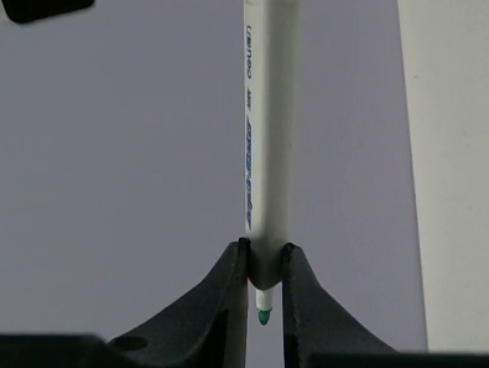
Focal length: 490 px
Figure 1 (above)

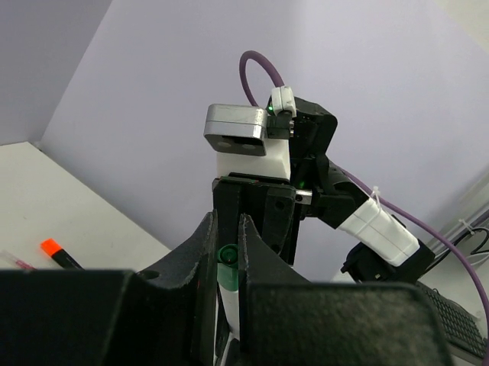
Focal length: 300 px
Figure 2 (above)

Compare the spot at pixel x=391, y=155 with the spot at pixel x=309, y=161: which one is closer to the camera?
the spot at pixel x=309, y=161
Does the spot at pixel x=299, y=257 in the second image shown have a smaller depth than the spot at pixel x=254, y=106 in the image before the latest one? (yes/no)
no
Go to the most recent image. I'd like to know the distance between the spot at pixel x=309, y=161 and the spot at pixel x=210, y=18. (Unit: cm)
55.6 cm
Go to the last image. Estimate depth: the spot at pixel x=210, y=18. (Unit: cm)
69.7 cm
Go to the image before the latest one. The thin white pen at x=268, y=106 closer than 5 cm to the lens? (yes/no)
no
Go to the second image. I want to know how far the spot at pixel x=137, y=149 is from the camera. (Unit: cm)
80.3 cm
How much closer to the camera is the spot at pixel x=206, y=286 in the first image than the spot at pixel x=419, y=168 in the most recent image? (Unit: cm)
63.7 cm
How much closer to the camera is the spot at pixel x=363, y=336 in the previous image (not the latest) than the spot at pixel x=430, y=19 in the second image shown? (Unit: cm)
57.9 cm
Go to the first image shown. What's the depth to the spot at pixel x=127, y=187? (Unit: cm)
62.1 cm
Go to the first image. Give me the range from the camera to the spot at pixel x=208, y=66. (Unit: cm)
61.9 cm
